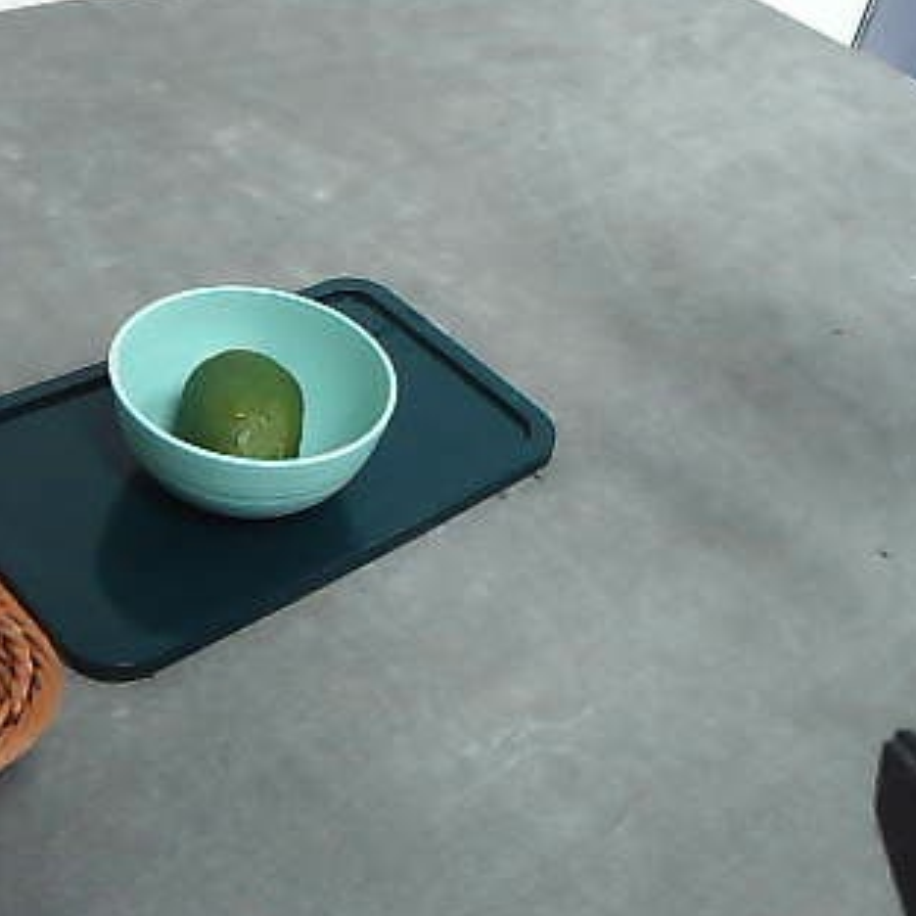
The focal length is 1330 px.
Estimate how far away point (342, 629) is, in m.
0.539
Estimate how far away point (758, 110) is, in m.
0.986
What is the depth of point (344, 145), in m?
0.844
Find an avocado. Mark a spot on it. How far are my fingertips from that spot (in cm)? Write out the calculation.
Where the fingertips would meet: pixel (402, 776), depth ≈ 12.3 cm
Avocado: pixel (239, 403), depth ≈ 56.1 cm
Forward = object depth - fingertip depth = 56.1 - 12.3 = 43.8 cm
Right of the fingertips ≈ -6.5 cm
Down from the fingertips ≈ -5.2 cm
Straight-line distance = sqrt(forward^2 + right^2 + down^2) = sqrt(43.8^2 + (-6.5)^2 + (-5.2)^2) = 44.6 cm
